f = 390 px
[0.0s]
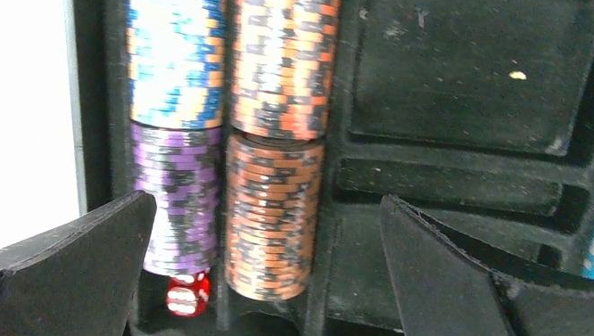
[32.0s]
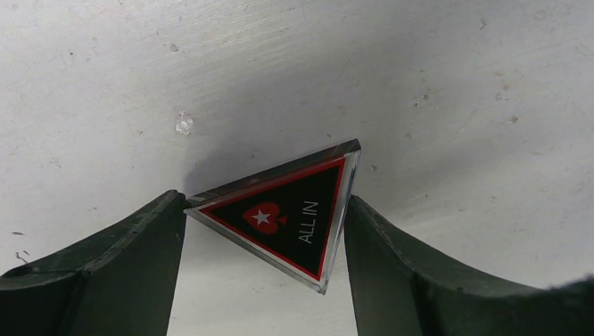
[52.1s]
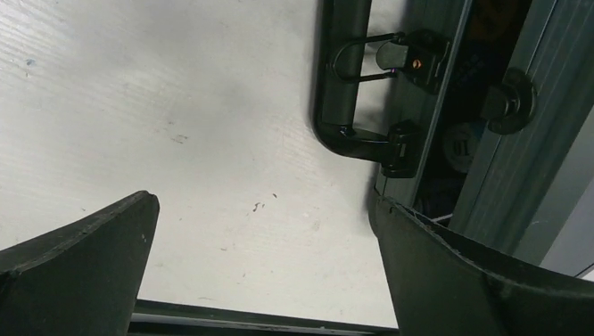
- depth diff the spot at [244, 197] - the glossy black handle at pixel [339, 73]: 5.1 cm.
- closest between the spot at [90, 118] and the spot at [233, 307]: The spot at [90, 118].
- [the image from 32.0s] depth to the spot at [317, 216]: 14.7 cm.
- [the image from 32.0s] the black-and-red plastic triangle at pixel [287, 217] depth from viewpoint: 14.7 cm.
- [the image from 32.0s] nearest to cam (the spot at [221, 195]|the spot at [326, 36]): The spot at [326, 36].
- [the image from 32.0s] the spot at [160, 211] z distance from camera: 11.6 cm.
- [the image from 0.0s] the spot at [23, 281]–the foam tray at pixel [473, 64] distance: 16.9 cm.
